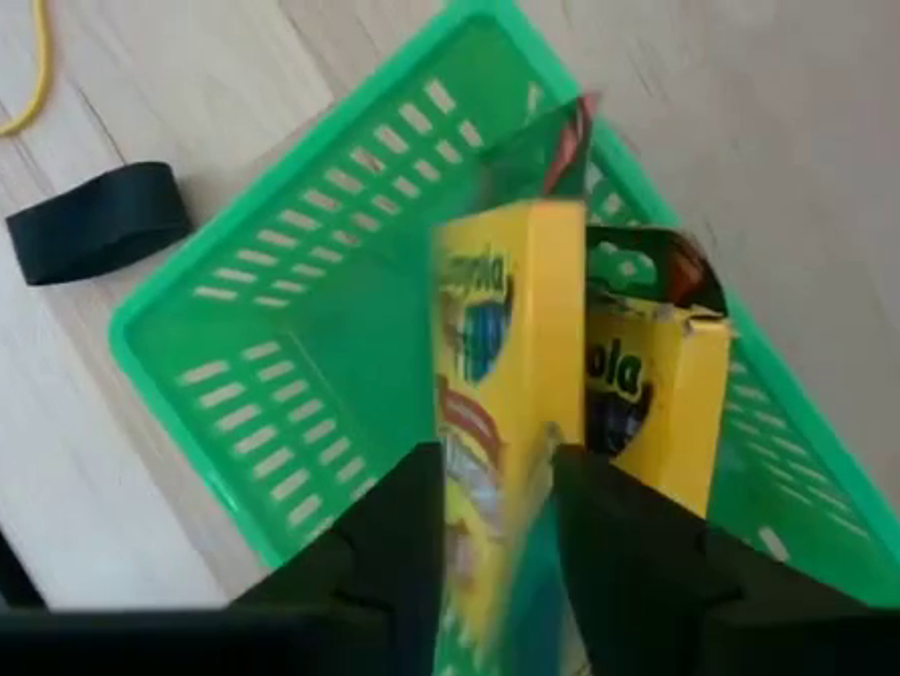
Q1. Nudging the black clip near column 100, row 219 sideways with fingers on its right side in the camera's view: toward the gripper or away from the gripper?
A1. Away from the gripper.

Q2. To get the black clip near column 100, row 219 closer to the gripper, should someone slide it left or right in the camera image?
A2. Right.

